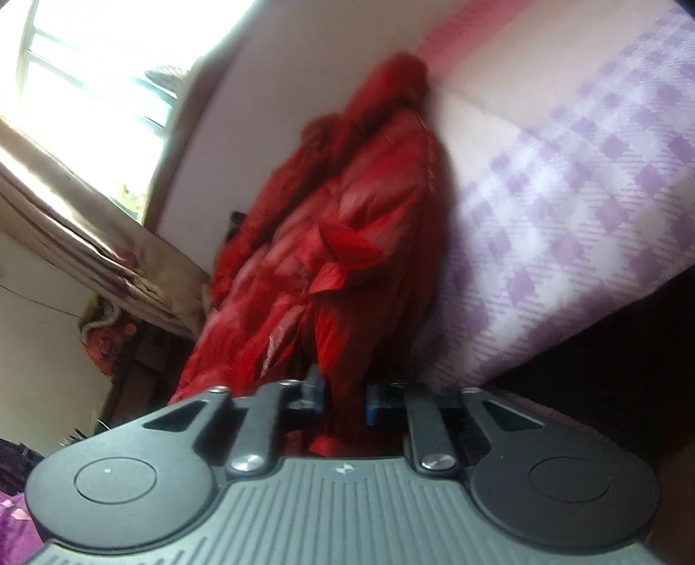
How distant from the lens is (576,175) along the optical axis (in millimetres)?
109

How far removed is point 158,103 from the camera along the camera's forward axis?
79.1 cm

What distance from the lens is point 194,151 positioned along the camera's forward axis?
2.608 feet

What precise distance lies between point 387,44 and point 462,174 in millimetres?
556

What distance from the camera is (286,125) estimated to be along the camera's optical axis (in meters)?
0.72

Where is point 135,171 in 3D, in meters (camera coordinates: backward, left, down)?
(-1.007, 0.807, -0.434)

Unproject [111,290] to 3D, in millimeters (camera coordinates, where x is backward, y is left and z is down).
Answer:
(-1003, 888, 24)

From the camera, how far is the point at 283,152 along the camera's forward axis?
776 mm

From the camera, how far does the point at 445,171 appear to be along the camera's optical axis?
215mm

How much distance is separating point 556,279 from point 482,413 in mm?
63

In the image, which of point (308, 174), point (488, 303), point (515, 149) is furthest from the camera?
point (308, 174)

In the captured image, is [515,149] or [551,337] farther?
[515,149]

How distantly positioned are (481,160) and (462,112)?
0.09m

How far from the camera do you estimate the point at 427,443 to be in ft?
0.20

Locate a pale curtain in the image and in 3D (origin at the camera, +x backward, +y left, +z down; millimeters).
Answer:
[87, 230], at (-915, 960, -201)

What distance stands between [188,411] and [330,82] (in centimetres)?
73.7

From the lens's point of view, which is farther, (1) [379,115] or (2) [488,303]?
(1) [379,115]

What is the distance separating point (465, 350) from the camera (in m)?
0.13
